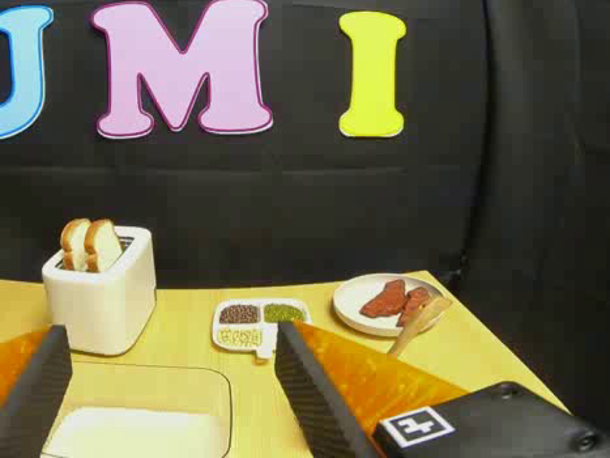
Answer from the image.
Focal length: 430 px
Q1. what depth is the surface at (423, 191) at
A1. 1015 millimetres

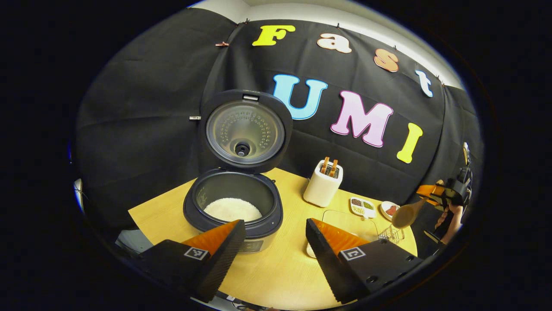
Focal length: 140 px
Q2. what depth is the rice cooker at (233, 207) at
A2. 375 millimetres

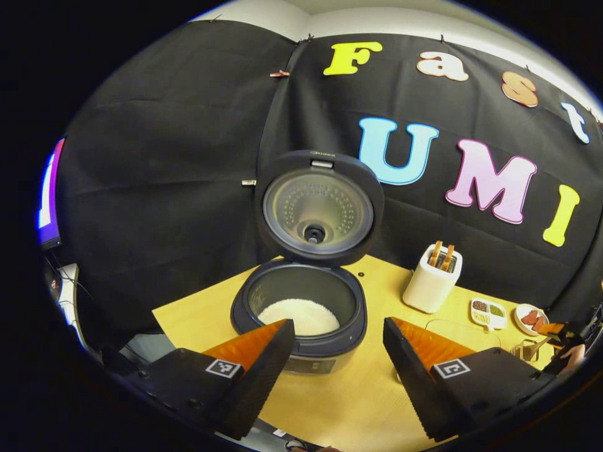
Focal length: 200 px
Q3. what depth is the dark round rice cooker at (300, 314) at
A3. 401 millimetres

